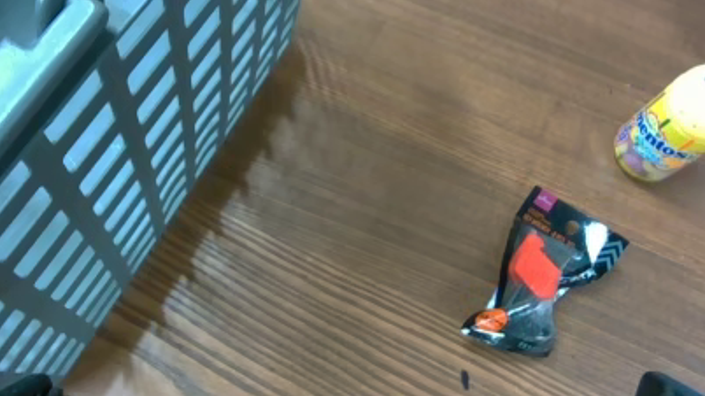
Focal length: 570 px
Need depth of pixel (x=202, y=316) from the camera. Measure in centimeters. Tell me briefly.
Answer: 38.5 centimetres from the camera.
what's the real distance pixel (x=81, y=295) to pixel (x=281, y=284)
Measure in centimeters. Tell me briefly.
Answer: 15.1 centimetres or so.
Compute the norm of the vector from pixel (x=646, y=304) to pixel (x=86, y=282). Measure in centimeters. Tell me briefly.
Answer: 39.1 centimetres
More than 17 centimetres between the camera and pixel (x=421, y=389)? Write 1 for yes and 0 for no.
Answer: 1
Say how far pixel (x=421, y=389) is from pixel (x=202, y=316). Measure in centimeters. Answer in a sentence.
Answer: It's about 15.8 centimetres.
